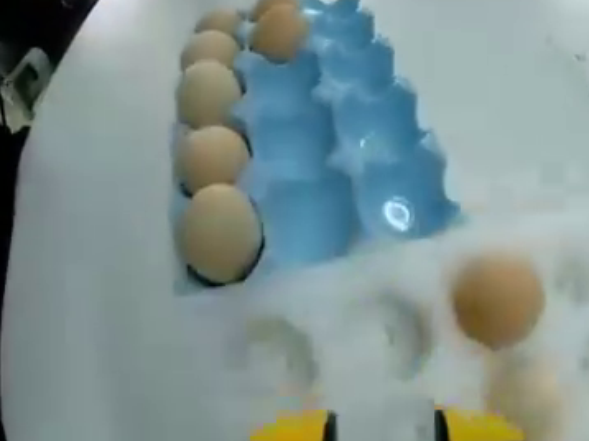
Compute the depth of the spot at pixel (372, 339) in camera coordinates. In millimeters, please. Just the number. 131
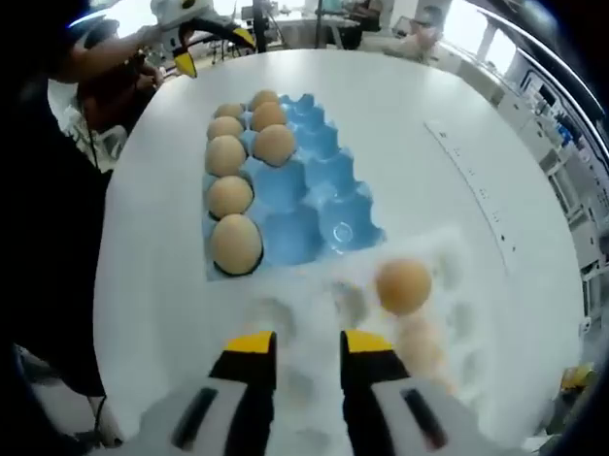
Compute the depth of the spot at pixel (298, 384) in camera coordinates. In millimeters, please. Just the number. 107
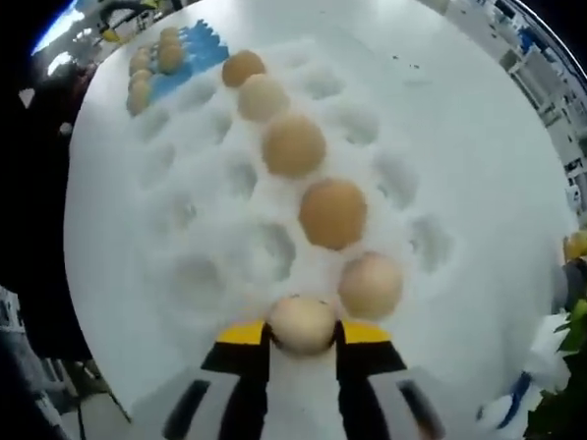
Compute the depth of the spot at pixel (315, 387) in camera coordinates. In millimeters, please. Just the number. 125
